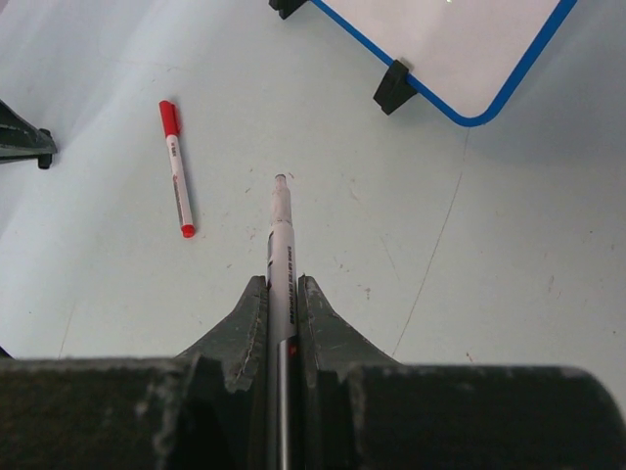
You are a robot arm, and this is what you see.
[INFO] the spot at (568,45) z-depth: 289 millimeters
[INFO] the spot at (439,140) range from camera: 297 millimeters
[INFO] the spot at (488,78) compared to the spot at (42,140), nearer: The spot at (488,78)
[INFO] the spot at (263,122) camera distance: 351 millimeters
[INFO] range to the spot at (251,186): 334 millimeters
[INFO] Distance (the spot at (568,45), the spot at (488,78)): 87 millimeters
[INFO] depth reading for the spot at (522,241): 259 millimeters
